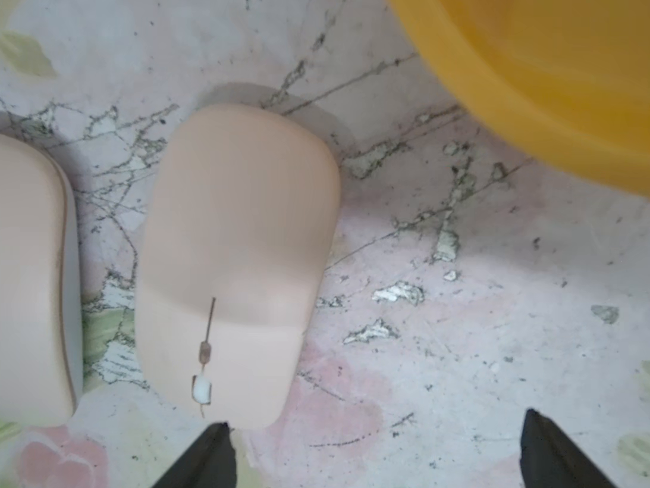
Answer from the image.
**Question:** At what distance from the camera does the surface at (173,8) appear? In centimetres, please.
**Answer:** 12.4 cm

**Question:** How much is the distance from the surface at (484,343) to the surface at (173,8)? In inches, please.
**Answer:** 5.7 in

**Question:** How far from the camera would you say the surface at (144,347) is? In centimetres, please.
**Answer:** 14.6 cm

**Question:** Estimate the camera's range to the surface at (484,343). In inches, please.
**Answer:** 5.5 in

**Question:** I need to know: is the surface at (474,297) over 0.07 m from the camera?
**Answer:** yes

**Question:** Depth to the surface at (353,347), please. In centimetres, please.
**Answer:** 15.2 cm

